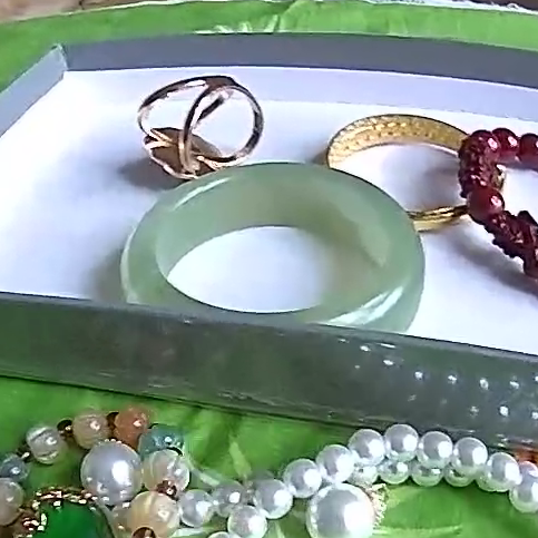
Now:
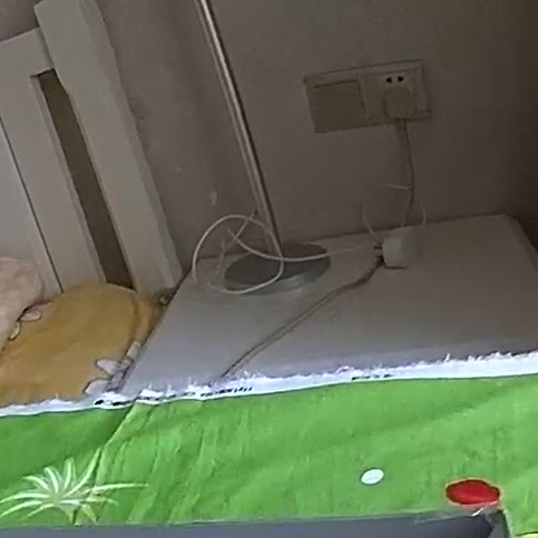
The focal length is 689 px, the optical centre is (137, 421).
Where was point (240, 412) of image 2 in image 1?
[422, 11]
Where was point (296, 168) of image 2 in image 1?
out of view
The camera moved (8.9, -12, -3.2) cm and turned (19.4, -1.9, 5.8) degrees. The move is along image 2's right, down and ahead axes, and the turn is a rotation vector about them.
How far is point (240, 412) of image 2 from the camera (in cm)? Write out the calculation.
Match in image 1: (422, 11)
Lens distortion: too large to triangulate
Estimated depth ≈ 38.2 cm
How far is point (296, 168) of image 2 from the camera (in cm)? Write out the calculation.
Match in image 1: out of view, so can't triangulate
Estimated depth ≈ 94.9 cm
